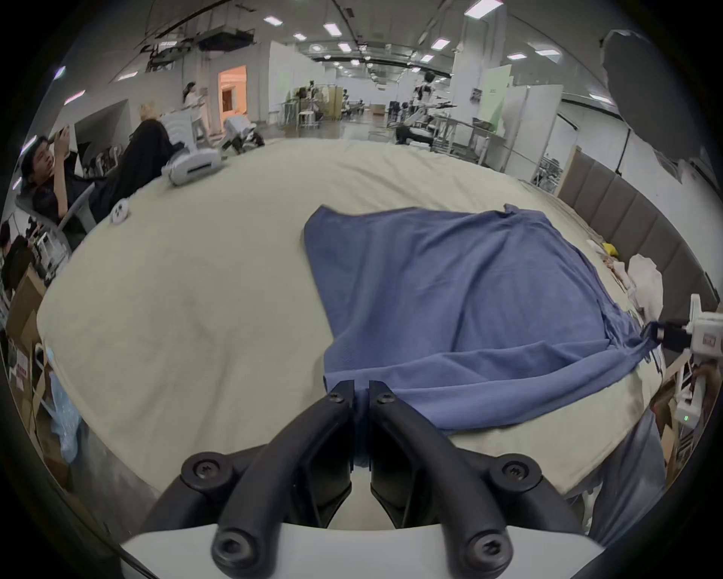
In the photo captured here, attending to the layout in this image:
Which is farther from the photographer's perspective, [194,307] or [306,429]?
[194,307]

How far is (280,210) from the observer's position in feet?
1.00

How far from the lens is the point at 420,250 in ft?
0.85

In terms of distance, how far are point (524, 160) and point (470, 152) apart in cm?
203.7

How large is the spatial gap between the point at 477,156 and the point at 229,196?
483.6cm

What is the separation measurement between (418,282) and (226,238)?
25.3cm

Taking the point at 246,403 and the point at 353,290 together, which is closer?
the point at 246,403

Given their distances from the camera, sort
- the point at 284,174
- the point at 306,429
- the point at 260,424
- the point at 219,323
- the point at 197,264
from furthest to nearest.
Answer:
the point at 284,174 > the point at 197,264 > the point at 219,323 > the point at 260,424 > the point at 306,429

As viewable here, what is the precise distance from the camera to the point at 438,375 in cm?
14.5

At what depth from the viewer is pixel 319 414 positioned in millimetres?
75

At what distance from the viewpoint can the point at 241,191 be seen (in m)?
0.36

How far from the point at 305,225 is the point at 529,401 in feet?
1.03

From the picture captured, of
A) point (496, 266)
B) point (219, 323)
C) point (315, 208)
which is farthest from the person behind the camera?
point (315, 208)

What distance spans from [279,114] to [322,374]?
719.1 cm

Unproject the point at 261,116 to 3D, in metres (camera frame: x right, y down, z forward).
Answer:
(-2.977, -5.149, 4.481)

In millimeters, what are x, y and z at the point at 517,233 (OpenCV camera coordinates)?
(310, -112, 342)

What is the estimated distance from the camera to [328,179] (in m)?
0.41

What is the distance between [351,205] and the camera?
332 mm

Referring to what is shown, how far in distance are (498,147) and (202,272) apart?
14.419 ft

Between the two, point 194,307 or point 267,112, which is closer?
point 194,307

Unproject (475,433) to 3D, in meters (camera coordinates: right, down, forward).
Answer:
(0.087, 0.109, 0.124)

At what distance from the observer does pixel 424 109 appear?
2755 millimetres

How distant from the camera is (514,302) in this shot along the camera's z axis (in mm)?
215
